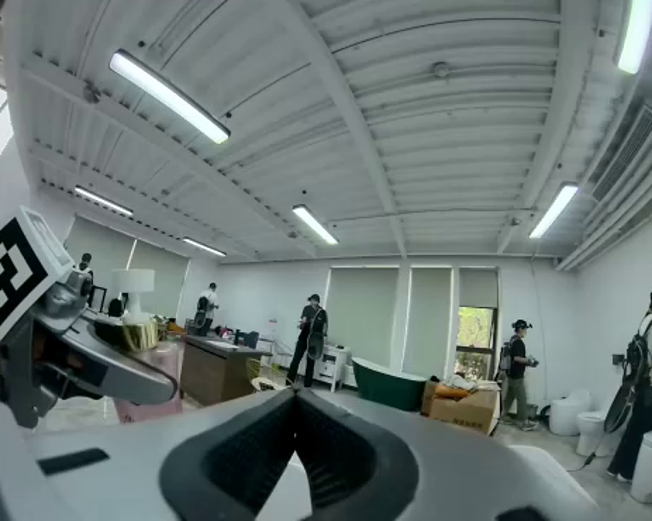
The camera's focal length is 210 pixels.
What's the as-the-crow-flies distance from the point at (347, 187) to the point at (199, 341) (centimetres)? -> I'd say 250.0 cm.
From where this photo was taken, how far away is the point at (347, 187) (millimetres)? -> Approximately 2707 mm.
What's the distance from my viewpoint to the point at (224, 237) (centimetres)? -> About 478.2 cm.
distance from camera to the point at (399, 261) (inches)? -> Depth: 164.2 in.
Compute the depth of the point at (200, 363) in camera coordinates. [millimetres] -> About 1720 mm.
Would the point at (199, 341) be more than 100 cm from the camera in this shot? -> Yes
